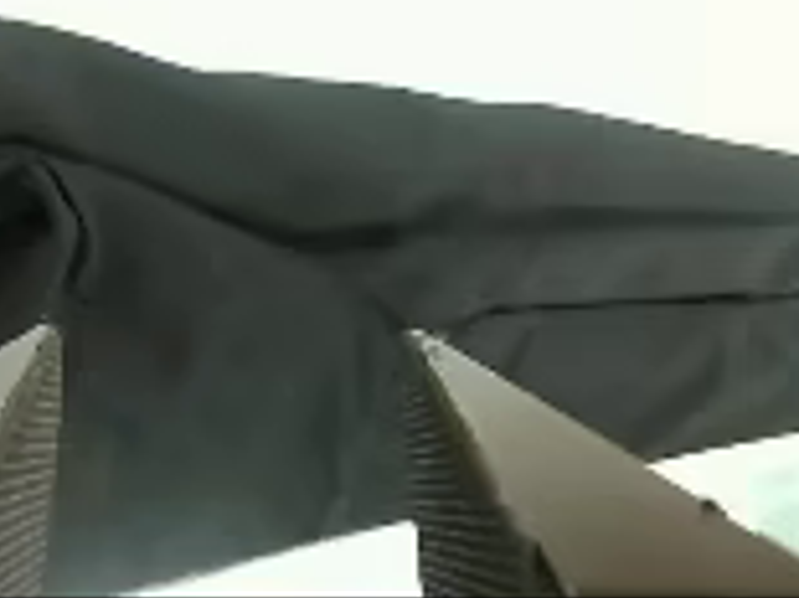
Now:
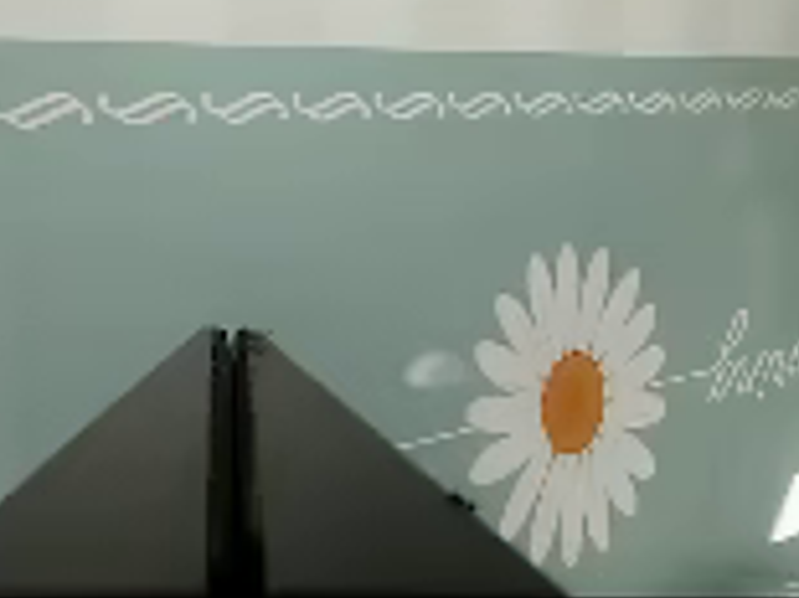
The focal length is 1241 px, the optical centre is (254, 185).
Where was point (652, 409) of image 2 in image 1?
out of view
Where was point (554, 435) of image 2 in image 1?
out of view
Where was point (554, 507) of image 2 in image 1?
out of view
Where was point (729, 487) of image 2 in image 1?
out of view
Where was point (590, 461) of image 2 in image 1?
out of view
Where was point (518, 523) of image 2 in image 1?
out of view
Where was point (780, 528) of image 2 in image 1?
out of view
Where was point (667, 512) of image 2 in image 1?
out of view
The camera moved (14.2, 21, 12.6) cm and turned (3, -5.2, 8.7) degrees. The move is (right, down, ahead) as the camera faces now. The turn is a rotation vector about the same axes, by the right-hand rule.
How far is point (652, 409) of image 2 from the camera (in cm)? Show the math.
Same point in image 1: out of view, so can't triangulate
Depth: about 50.2 cm
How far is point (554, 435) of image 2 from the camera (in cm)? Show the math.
Same point in image 1: out of view, so can't triangulate
Depth: about 46.3 cm
